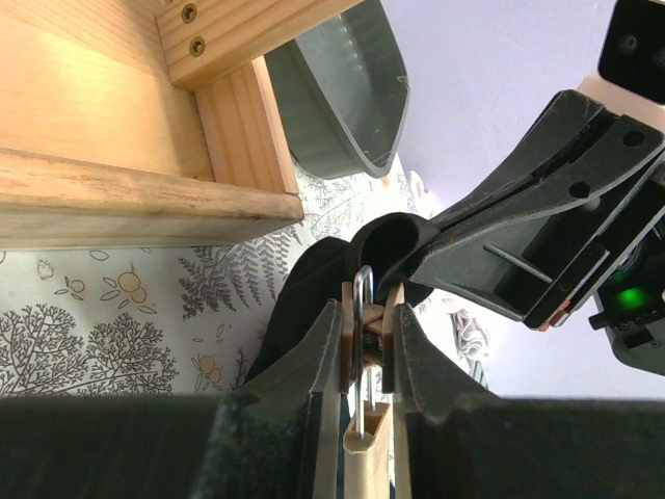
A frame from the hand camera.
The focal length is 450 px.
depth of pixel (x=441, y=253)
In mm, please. Roughly 159 mm
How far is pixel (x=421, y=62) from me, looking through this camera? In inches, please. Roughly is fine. Roughly 28 in
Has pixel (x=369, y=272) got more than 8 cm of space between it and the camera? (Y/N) Y
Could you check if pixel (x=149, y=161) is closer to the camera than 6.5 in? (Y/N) N
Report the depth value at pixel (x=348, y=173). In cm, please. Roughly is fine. Roughly 39 cm
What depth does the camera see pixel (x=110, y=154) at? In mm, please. Roughly 221 mm
